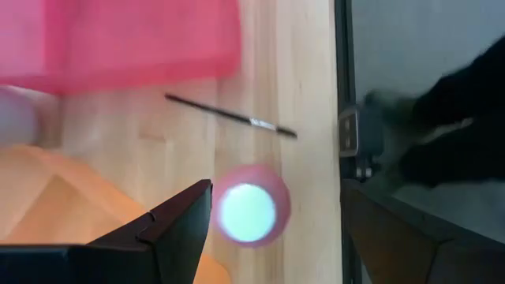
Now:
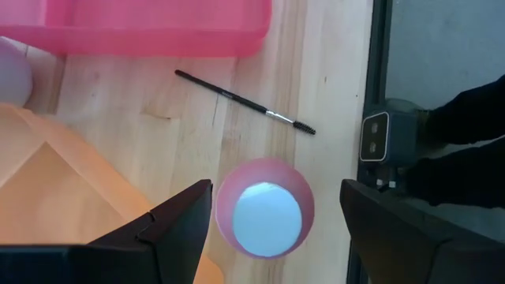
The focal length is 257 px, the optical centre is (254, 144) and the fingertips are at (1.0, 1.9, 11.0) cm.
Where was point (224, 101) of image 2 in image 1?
[212, 116]
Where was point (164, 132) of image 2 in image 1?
[161, 152]
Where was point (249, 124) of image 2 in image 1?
[237, 134]
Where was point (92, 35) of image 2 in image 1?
[88, 75]
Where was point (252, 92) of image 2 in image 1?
[236, 105]
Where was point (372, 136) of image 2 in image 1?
[346, 133]
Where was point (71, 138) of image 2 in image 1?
[78, 167]
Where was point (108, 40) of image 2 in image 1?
[102, 77]
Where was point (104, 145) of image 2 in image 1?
[108, 170]
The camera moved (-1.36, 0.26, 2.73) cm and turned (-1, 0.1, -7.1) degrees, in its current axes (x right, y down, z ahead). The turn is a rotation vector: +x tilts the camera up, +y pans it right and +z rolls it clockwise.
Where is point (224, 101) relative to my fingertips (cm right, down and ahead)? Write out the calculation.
In image 1: (212, 116)
Lens distortion: small, but the parallax is too slight for a reliable depth
Depth ≈ 26.8 cm
Right of the camera = (x - centre x) * depth / focal length = (224 - 254) * 26.8 / 257 = -3.1 cm
Down from the camera = (y - centre y) * depth / focal length = (101 - 144) * 26.8 / 257 = -4.5 cm
Offset = (right, down, depth) - fingertips = (-3.1, -4.5, 26.8) - (1.0, 1.9, 11.0) = (-4.1, -6.4, 15.8) cm
Between the fingers? no
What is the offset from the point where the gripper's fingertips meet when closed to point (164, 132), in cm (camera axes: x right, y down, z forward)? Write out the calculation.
In image 1: (161, 152)
Lens distortion: small
Without the rotation = (161, 152) rotated by (1, -0.1, 7.1) degrees = (160, 136)
Parallax in x = 160 - 164 = -4 px, too small to triangulate
Depth ≈ 26.5 cm
Right of the camera = (x - centre x) * depth / focal length = (164 - 254) * 26.5 / 257 = -9.3 cm
Down from the camera = (y - centre y) * depth / focal length = (132 - 144) * 26.5 / 257 = -1.2 cm
Offset = (right, down, depth) - fingertips = (-9.3, -1.2, 26.5) - (1.0, 1.9, 11.0) = (-10.3, -3.1, 15.5) cm
Between the fingers? no
